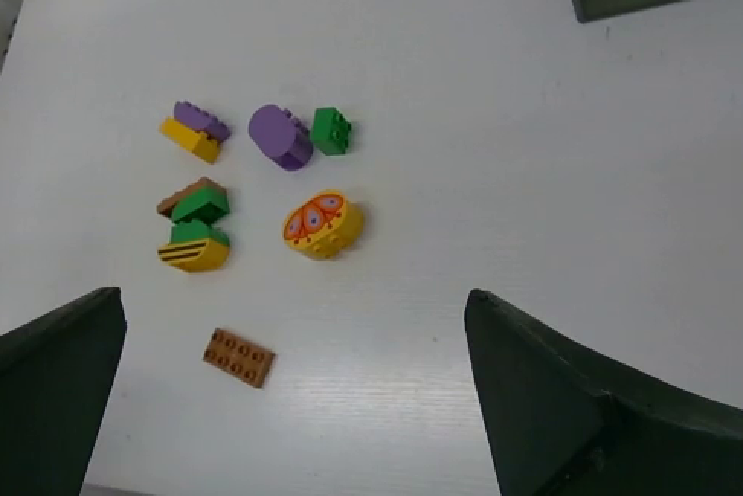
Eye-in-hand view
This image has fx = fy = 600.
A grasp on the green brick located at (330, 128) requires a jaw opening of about 35 mm.
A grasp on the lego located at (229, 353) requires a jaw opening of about 31 mm.
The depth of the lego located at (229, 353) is 518 mm.
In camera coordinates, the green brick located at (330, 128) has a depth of 516 mm.
